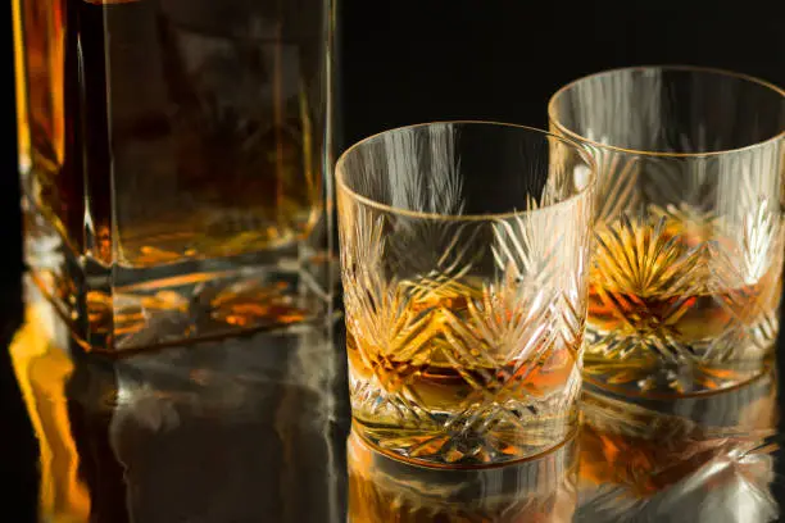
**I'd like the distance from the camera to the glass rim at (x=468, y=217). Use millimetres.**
712 mm, roughly.

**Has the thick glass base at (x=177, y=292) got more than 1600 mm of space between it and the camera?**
Nope.

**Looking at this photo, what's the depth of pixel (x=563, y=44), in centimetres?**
It's roughly 104.0 cm from the lens.

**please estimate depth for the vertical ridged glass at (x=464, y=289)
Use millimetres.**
Estimated at 747 mm.

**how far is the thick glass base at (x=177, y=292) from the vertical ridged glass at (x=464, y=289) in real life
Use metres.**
Around 0.128 m, point to point.

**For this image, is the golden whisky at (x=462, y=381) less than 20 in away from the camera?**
Nope.

